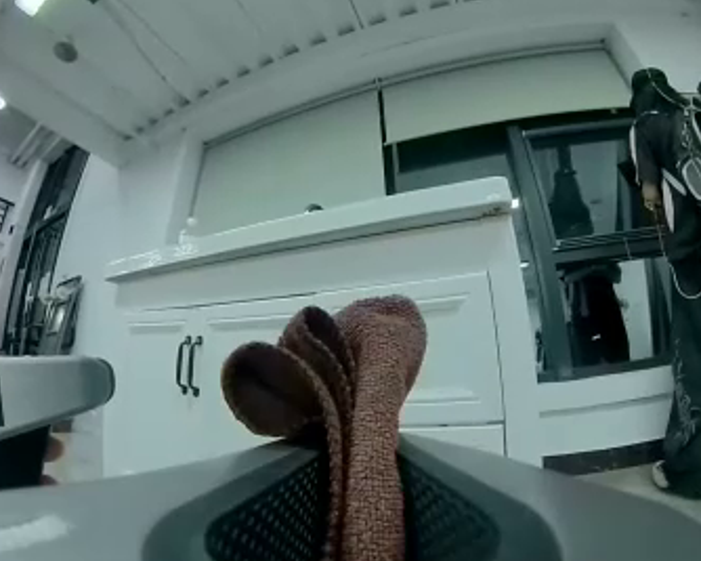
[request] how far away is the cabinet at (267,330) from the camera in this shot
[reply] ~22.8 inches
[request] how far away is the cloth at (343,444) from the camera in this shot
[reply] ~3.4 inches
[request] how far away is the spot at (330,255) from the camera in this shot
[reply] ~22.5 inches
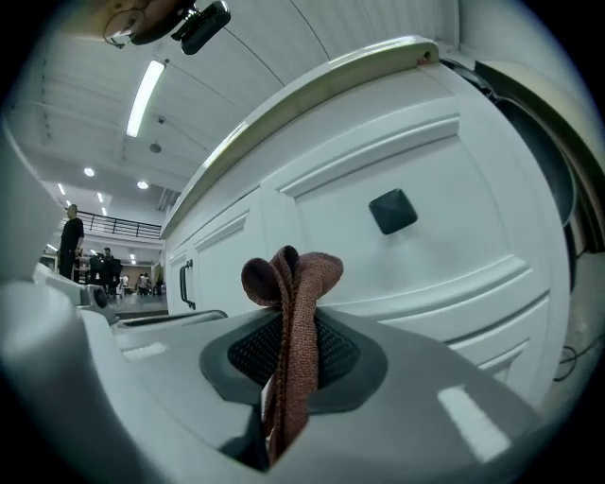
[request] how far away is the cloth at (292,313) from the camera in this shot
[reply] ~3.4 inches
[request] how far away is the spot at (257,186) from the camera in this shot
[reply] ~8.3 inches
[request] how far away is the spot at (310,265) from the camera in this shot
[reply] ~4.0 inches
